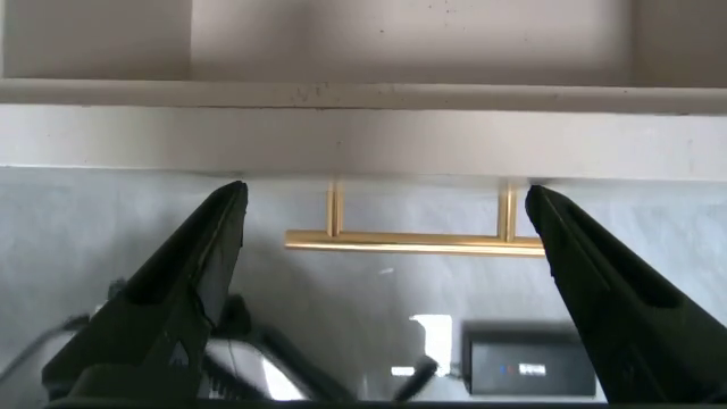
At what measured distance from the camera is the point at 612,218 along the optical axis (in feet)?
2.167

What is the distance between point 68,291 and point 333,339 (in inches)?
21.37

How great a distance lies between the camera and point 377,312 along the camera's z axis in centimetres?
67.1

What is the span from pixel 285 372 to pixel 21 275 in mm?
687

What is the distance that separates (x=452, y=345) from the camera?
2.204 feet

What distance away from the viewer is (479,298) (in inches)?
26.48

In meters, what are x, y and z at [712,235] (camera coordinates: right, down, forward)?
(0.620, 0.052, 0.649)

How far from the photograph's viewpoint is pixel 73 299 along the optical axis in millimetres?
736

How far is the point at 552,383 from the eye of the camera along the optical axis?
2.148ft

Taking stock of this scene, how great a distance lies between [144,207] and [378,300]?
49.0 centimetres

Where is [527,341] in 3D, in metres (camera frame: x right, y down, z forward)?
(0.295, 0.242, 0.658)

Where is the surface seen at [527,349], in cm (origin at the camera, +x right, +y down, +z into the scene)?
(29.4, 25.5, 65.5)

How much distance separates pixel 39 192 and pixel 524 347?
983 millimetres

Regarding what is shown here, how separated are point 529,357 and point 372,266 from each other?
1.059 ft

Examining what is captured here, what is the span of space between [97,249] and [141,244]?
0.311ft

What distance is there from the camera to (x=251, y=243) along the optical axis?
2.199ft

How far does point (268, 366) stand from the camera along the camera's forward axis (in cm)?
40.3

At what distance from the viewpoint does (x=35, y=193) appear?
741mm
